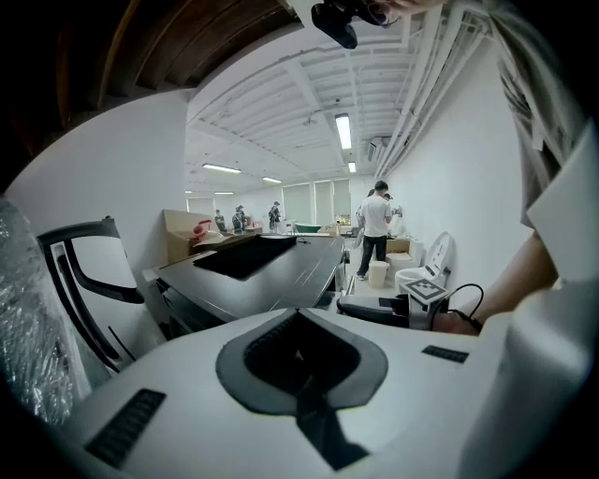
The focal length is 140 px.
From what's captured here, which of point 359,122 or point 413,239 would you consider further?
point 413,239

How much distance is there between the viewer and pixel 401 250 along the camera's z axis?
2.473 metres

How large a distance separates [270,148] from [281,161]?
0.786 m

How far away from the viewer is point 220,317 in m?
0.182

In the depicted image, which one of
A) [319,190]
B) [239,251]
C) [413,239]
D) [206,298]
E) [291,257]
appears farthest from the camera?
[319,190]

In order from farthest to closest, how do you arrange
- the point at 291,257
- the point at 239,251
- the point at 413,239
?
1. the point at 413,239
2. the point at 239,251
3. the point at 291,257

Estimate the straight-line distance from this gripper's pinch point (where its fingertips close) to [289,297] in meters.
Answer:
0.133

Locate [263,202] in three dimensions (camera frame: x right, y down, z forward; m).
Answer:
(-1.196, -1.378, 4.731)

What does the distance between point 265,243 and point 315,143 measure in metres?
3.331

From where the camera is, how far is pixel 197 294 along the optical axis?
0.242m

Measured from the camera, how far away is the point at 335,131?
7.385 feet

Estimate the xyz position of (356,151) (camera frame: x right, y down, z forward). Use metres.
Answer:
(1.521, -2.387, 3.170)

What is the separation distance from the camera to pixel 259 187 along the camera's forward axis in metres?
4.632

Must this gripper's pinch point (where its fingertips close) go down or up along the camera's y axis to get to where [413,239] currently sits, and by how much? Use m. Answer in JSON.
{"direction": "up", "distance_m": 0.116}

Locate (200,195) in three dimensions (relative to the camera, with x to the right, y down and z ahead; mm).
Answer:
(-3501, -1703, 4379)

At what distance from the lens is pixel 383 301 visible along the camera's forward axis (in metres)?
0.175

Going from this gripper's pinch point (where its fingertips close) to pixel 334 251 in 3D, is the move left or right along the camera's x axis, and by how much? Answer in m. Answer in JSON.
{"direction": "right", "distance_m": 0.117}

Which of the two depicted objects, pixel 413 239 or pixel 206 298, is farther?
pixel 413 239

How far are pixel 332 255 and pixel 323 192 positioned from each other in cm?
455.3

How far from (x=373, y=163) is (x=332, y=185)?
1.537 m

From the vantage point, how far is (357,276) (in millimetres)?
2528

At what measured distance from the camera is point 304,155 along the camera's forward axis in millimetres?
3674

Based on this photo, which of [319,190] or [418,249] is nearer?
[418,249]

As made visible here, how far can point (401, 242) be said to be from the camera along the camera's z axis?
2.441 meters

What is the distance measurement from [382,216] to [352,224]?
9.258 feet

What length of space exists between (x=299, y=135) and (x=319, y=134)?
430 millimetres

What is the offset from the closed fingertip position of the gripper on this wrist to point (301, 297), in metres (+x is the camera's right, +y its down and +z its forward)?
(-0.001, 0.042, 0.126)
